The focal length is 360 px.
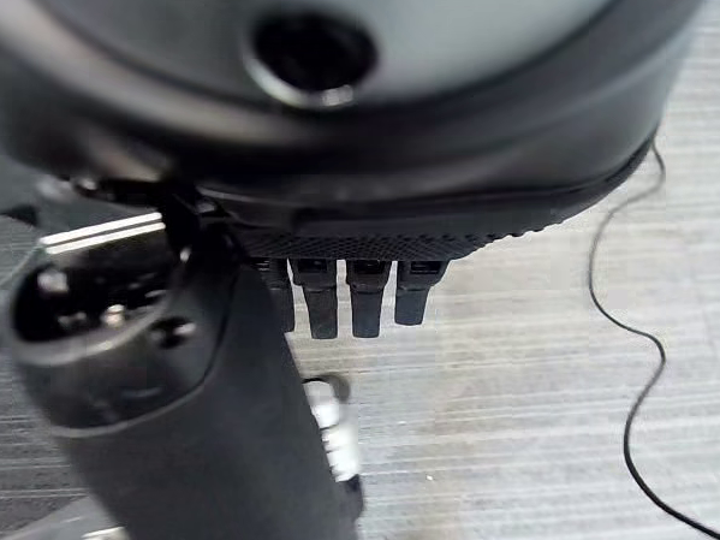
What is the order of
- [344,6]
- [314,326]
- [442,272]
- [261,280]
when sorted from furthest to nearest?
[314,326]
[442,272]
[261,280]
[344,6]

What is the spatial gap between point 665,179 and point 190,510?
890mm

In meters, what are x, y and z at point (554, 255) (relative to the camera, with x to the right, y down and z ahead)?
(0.360, -0.026, 0.678)

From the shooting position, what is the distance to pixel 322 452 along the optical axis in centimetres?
8.5

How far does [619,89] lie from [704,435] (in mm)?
826

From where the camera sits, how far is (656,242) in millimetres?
668

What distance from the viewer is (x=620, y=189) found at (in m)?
0.691

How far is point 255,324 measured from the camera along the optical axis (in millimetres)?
68

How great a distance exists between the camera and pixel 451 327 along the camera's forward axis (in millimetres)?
668

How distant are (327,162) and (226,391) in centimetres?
4.3

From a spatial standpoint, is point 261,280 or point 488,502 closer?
point 261,280

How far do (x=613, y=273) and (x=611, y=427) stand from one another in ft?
0.881

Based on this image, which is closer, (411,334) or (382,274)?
(382,274)

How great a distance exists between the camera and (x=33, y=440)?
60.4 cm

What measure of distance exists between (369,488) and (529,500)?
273 millimetres

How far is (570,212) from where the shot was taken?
7.9 centimetres

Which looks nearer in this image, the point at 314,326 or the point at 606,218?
the point at 314,326

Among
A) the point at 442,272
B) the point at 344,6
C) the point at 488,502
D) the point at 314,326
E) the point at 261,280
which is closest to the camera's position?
the point at 344,6

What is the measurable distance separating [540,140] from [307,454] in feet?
0.256

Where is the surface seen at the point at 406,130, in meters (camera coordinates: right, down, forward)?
(0.008, -0.023, 0.061)

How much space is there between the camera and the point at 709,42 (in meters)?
0.727

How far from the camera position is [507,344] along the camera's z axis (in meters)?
0.655

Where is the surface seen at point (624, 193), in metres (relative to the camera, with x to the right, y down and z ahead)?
(0.493, -0.143, 0.689)
